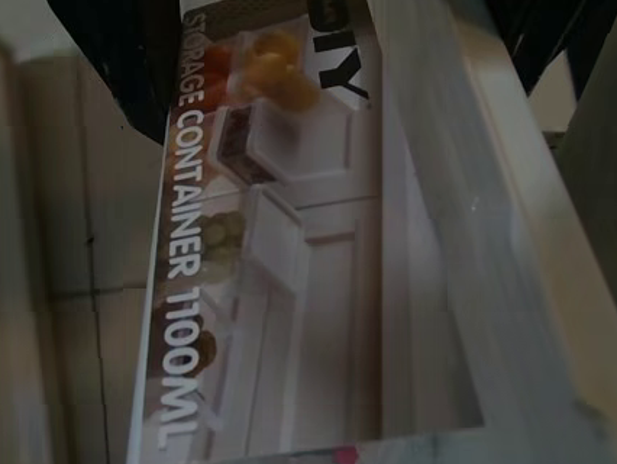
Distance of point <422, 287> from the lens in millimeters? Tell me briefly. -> The depth is 86 millimetres.
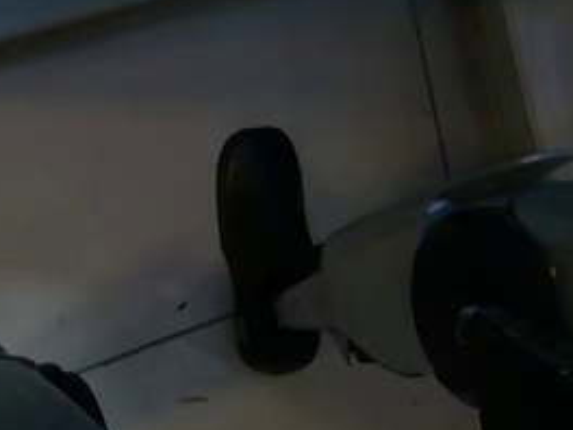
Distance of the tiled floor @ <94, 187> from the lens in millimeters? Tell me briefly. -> The depth is 611 millimetres.
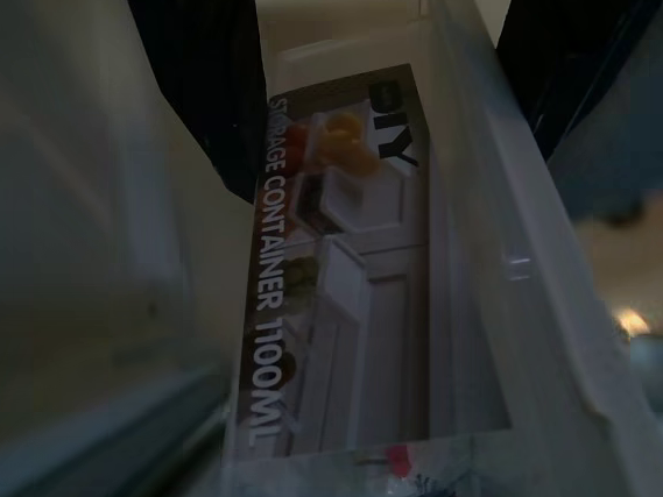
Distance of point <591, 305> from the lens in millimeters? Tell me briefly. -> The depth is 64 millimetres.
